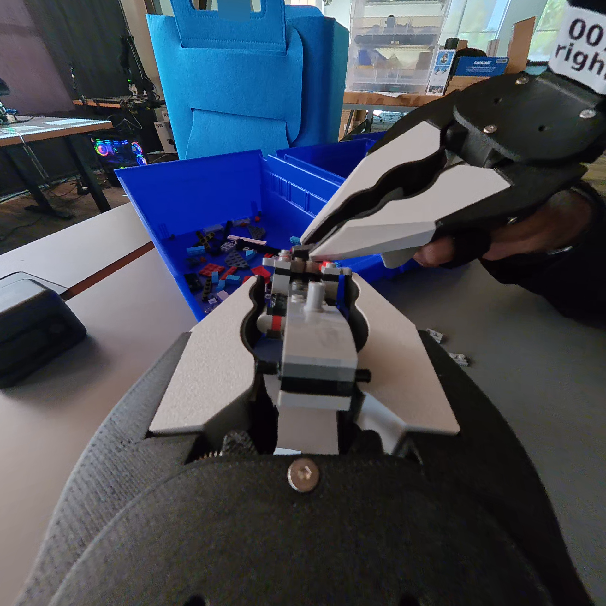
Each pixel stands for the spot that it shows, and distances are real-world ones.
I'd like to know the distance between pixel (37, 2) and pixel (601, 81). I get 4583 millimetres.
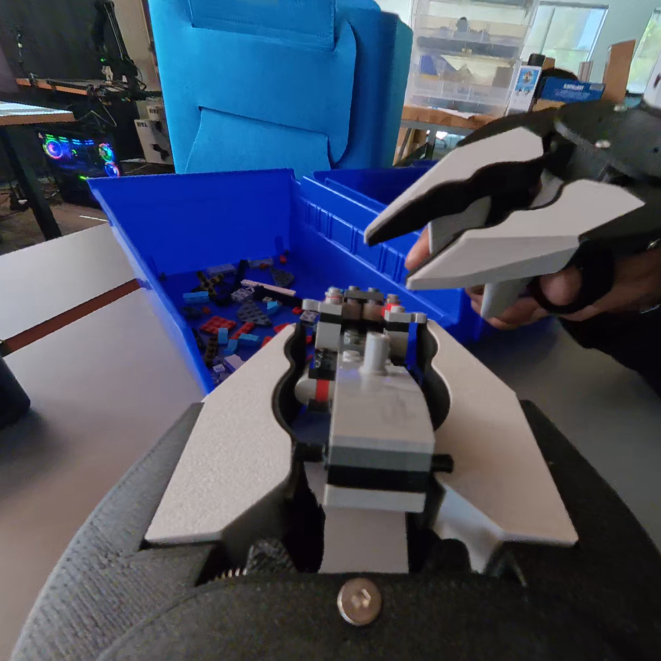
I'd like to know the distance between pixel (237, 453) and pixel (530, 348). I get 357 millimetres.
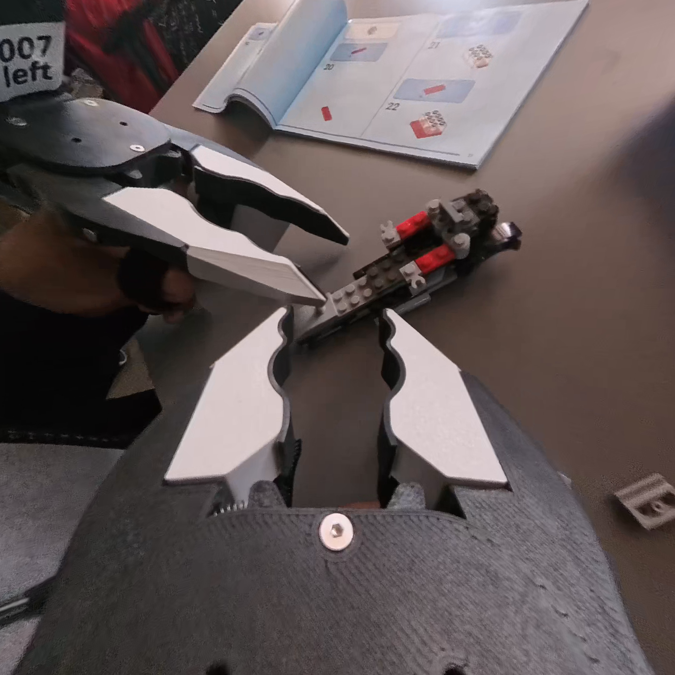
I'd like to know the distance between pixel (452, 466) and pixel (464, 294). I get 109 millimetres.
